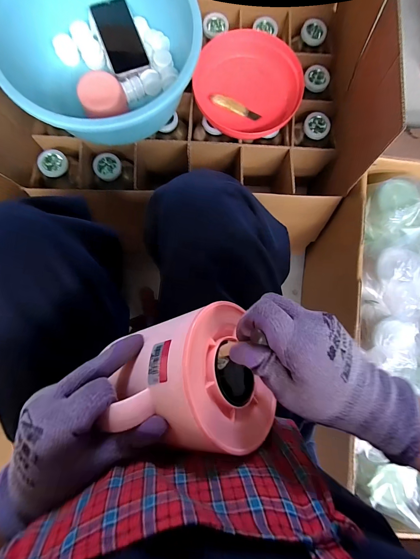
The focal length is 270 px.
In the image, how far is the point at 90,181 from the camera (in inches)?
23.31

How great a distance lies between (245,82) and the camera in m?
0.604

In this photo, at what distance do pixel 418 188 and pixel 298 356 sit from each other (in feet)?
1.805

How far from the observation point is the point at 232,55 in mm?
587

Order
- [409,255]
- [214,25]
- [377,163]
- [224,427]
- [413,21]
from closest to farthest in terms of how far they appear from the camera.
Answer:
[224,427] < [409,255] < [377,163] < [214,25] < [413,21]

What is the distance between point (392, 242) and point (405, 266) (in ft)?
0.205

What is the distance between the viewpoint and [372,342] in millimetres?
524

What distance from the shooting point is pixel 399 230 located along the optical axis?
0.546 meters

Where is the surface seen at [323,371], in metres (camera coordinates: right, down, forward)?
(0.078, 0.064, 0.189)

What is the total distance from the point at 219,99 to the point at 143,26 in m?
0.204

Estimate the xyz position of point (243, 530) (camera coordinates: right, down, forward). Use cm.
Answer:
(2.0, 15.0, 16.3)

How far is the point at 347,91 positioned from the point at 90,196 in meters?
0.559

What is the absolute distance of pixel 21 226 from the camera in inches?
11.49

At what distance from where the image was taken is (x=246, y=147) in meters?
0.590

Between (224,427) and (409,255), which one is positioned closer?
(224,427)

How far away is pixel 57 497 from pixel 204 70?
0.730m

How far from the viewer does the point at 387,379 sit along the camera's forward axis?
216 millimetres

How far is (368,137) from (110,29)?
1.752ft

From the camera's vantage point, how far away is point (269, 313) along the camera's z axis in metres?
0.202

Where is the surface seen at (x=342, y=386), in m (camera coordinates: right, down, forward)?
(0.093, 0.075, 0.192)

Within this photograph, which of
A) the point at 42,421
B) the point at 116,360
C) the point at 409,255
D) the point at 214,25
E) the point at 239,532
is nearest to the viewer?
the point at 239,532

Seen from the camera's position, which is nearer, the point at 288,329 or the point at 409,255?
the point at 288,329

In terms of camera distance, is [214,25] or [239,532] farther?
[214,25]
